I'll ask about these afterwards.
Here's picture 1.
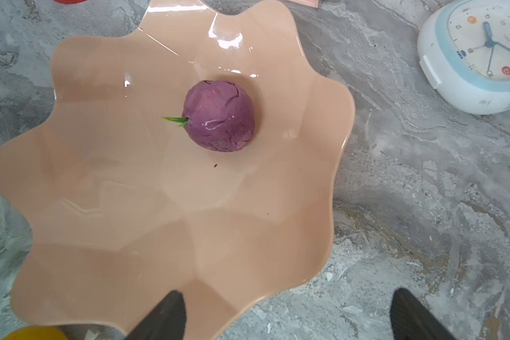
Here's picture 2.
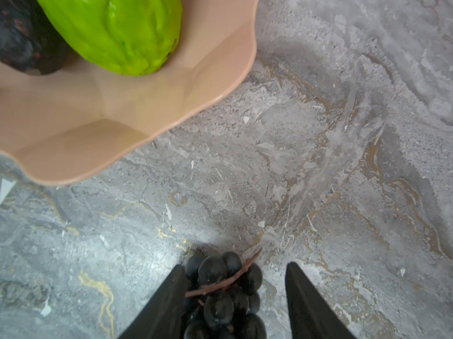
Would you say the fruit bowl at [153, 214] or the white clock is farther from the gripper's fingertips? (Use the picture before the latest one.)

The white clock.

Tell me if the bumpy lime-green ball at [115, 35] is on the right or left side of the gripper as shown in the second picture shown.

Left.

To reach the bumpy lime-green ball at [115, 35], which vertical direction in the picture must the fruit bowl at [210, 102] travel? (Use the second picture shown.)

Up.

